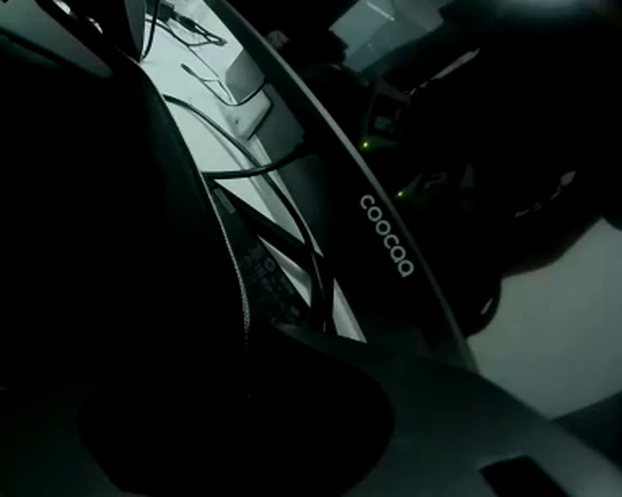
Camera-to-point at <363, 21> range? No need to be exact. About 0.10 metres.
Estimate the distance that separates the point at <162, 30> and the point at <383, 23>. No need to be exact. About 0.39 metres.
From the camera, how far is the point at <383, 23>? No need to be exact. About 0.10 metres.
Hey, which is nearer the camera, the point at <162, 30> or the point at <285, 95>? The point at <285, 95>.
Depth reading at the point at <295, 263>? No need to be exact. About 0.21 metres.
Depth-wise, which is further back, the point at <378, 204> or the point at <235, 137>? The point at <235, 137>.
